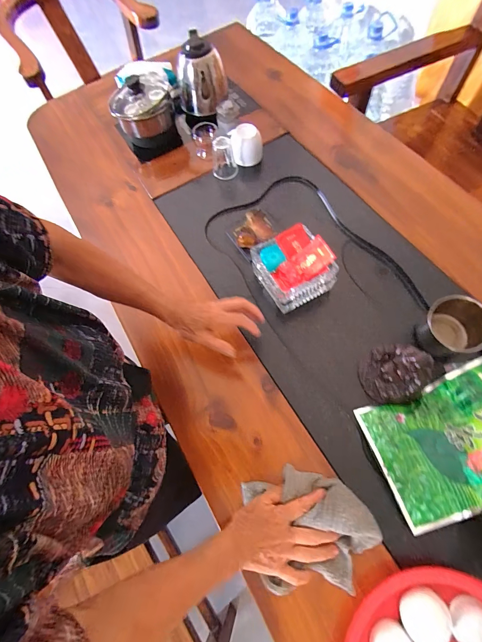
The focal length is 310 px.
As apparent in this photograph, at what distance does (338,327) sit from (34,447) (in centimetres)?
50.1

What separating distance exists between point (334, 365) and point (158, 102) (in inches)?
30.11

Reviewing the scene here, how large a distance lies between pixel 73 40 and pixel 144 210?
132.7cm

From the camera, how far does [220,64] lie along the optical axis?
79.1cm

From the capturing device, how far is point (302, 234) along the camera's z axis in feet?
1.92

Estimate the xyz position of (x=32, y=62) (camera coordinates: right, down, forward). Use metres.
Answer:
(-0.793, -0.981, 1.162)

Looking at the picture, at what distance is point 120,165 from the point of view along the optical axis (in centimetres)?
79.7

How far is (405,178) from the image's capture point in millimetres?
723

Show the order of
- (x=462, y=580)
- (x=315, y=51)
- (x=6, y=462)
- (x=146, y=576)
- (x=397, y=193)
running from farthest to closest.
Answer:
(x=315, y=51) > (x=397, y=193) > (x=462, y=580) > (x=146, y=576) > (x=6, y=462)

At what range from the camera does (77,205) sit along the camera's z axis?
2.452ft

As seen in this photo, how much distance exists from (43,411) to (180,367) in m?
0.34

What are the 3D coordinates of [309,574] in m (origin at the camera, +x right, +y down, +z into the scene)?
(0.091, 0.339, 0.409)

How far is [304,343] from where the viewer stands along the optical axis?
570 millimetres

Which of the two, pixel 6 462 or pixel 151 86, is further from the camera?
pixel 151 86

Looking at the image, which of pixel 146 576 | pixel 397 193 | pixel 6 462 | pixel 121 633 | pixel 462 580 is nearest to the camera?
pixel 6 462

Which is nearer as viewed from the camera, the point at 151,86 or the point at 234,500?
the point at 234,500

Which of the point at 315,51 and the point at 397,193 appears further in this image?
the point at 315,51

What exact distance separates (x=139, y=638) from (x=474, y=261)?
77.5 cm

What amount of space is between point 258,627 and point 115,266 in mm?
1287

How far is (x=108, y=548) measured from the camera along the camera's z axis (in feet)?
1.28

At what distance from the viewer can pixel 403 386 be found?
485 mm

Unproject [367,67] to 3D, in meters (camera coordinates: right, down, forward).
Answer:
(0.419, -0.841, 1.015)

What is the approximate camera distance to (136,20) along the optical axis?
1.31 metres
